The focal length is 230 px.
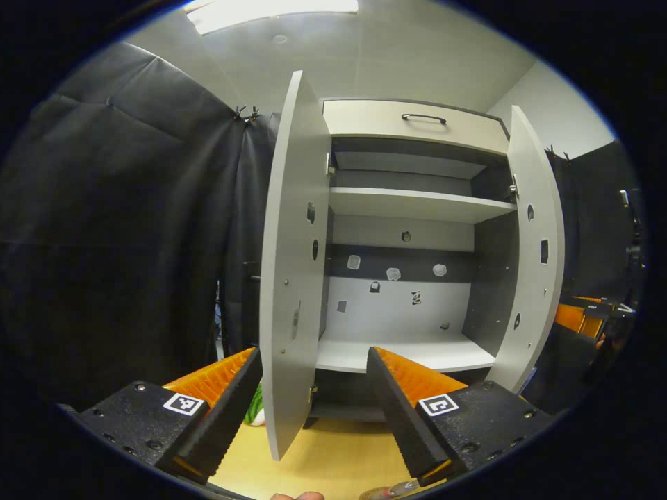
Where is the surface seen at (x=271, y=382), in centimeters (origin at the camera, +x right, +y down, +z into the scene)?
(-6.5, 16.7, 19.8)

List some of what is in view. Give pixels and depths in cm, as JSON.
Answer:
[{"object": "dark handle", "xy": [423, 118], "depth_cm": 41.9}, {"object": "white cabinet", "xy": [405, 351], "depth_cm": 53.2}]

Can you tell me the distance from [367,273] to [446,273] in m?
0.27

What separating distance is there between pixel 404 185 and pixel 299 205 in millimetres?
563

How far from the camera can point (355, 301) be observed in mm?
718

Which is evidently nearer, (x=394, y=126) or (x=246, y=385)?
(x=246, y=385)

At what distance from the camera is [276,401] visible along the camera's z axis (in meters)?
0.21

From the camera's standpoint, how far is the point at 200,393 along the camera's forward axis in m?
0.07

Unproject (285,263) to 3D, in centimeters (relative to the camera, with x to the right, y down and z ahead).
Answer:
(-5.1, 1.6, 23.0)

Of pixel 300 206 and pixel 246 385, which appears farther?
pixel 300 206

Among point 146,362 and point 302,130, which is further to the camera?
point 146,362

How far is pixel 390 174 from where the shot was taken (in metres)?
0.72

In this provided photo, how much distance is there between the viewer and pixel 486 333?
0.46 meters

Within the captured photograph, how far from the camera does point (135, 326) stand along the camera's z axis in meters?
0.37

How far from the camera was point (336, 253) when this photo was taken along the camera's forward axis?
0.74 metres

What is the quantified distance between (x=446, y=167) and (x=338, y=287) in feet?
1.88

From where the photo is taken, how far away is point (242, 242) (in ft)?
2.58

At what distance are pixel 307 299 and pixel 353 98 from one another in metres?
0.56
